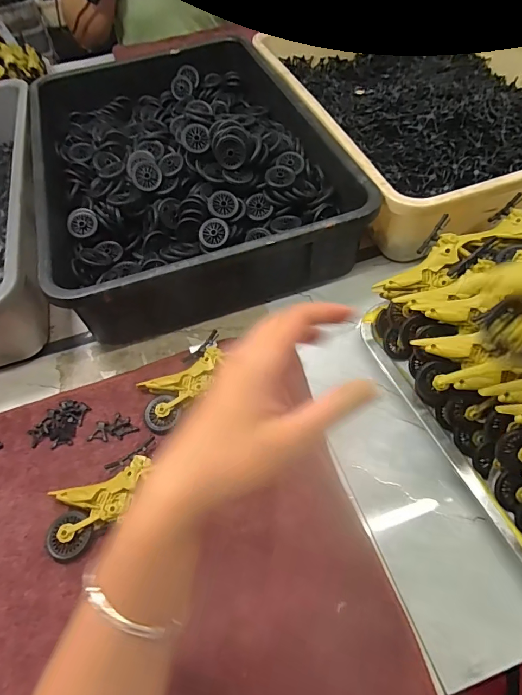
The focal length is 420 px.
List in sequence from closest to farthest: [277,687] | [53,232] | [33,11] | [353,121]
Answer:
[277,687], [53,232], [353,121], [33,11]

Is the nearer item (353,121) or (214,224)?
(214,224)

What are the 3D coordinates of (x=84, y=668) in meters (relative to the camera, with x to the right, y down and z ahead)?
(-0.088, 0.161, 0.209)

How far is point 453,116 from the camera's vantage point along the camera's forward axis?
1.824 ft

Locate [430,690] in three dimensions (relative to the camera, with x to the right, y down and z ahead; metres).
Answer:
(0.115, 0.233, 0.283)

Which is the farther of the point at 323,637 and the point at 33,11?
the point at 33,11

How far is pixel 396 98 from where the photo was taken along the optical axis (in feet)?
1.933

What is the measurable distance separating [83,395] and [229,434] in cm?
28.1

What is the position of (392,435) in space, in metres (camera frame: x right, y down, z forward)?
(0.122, 0.081, 0.388)

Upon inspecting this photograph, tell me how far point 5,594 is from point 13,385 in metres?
0.204

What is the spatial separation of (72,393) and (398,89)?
60.1 centimetres

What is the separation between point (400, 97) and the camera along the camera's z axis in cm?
58.8

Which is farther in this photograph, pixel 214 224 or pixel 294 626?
pixel 214 224

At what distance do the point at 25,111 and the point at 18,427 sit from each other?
0.455 m

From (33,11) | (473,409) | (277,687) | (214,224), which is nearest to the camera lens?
(277,687)

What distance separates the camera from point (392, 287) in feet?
1.320

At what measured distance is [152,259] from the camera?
0.483 meters

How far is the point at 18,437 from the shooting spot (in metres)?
0.407

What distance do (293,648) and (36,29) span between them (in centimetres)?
213.0

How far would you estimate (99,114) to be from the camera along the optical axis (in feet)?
2.215

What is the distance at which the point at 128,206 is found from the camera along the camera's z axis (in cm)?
50.9

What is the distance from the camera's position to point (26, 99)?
610mm

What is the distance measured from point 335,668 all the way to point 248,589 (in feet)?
0.259
